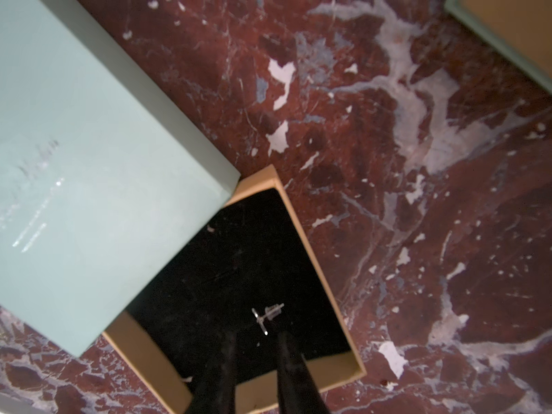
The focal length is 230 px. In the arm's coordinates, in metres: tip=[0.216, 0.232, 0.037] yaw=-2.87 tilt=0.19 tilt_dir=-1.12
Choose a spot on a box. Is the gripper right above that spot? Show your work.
Box: pixel (336, 370)
Spot straight below the gripper: (257, 321)
Error right in the image ≈ 0.036 m
Error up in the image ≈ -0.018 m
Image right, in the arm's axes = (cos(yaw), sin(yaw)) = (cos(-2.87), sin(-2.87)) = (-0.963, -0.268)
Image up, in the arm's axes = (-sin(yaw), cos(yaw)) = (0.268, -0.963)
Move = error right * image right + error up * image up = 0.036 * (-0.963, -0.268) + (-0.018) * (0.268, -0.963) = (-0.039, 0.008) m
Target = tip + move = (0.216, 0.232) + (-0.039, 0.008) = (0.177, 0.240) m
Distance to move = sqrt((-0.039)^2 + 0.008^2) = 0.040 m
Lined up (within 0.02 m)? 0.040 >= 0.02, so no
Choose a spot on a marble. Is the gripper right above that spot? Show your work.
Marble: pixel (431, 158)
Spot straight below the gripper: (257, 321)
Error right in the image ≈ 0.076 m
Error up in the image ≈ 0.066 m
Image right, in the arm's axes = (cos(yaw), sin(yaw)) = (cos(-2.87), sin(-2.87)) = (-0.963, -0.268)
Image up, in the arm's axes = (-sin(yaw), cos(yaw)) = (0.268, -0.963)
Move = error right * image right + error up * image up = 0.076 * (-0.963, -0.268) + 0.066 * (0.268, -0.963) = (-0.055, -0.084) m
Target = tip + move = (0.216, 0.232) + (-0.055, -0.084) = (0.161, 0.148) m
Distance to move = sqrt((-0.055)^2 + (-0.084)^2) = 0.100 m
Lined up (within 0.02 m)? 0.100 >= 0.02, so no
